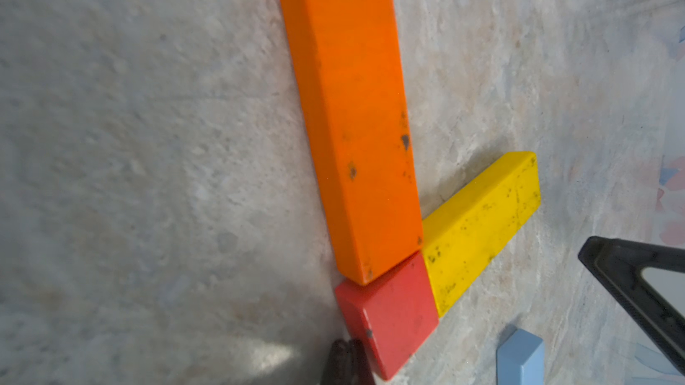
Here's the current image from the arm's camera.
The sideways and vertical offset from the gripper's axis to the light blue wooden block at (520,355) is 3.9 inches to the right and 2.6 inches down.
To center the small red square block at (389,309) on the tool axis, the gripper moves 0.5 inches to the right and 0.6 inches up.
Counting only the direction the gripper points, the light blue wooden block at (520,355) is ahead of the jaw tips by 1.7 inches.
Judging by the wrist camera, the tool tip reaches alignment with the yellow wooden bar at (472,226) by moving up.
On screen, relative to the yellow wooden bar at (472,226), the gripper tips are lower.
